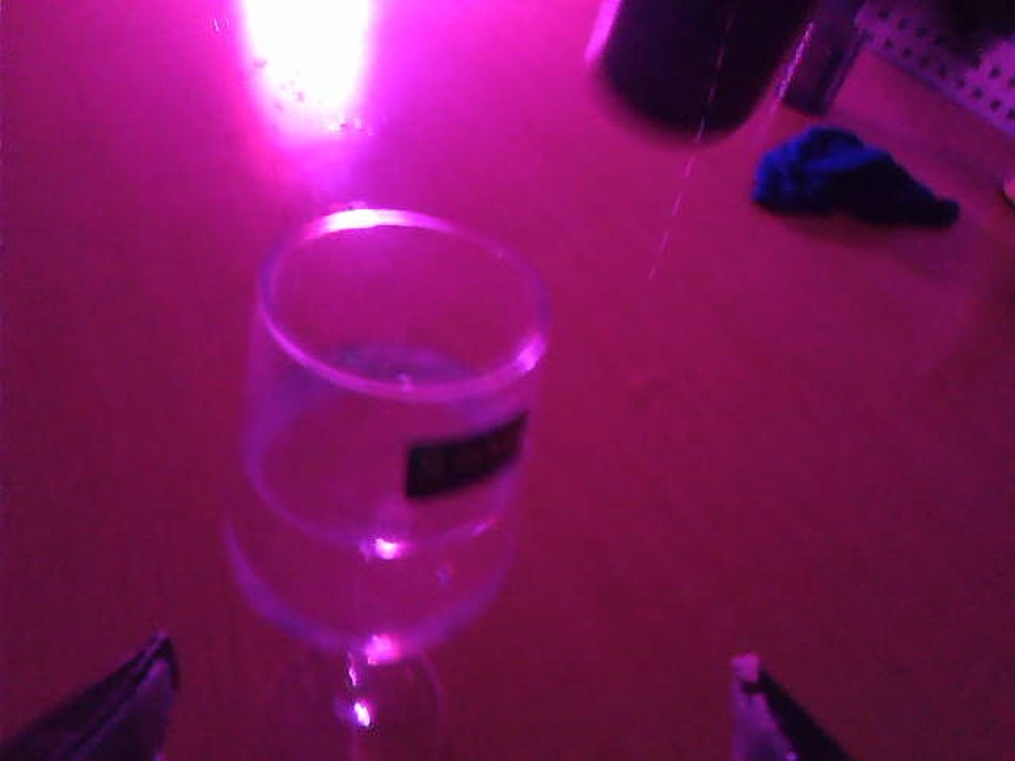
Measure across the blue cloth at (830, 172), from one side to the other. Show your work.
Actual size ≈ 16.2 cm
Opposite edges: (758, 164), (923, 184)
Size in pixels = √((923 − 758)² + (184 − 164)²) = 166 px
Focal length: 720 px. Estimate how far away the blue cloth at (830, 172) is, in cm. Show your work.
Distance from the camera = focal length × actual size ÷ size in pixels = 720 × 16.2 ÷ 166 = 70.3 cm
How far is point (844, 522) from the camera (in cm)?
41.4
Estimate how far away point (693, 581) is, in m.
0.37
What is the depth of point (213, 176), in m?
0.54
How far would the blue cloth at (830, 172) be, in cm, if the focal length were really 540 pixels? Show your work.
Distance from the camera = focal length × actual size ÷ size in pixels = 540 × 16.2 ÷ 166 = 52.7 cm
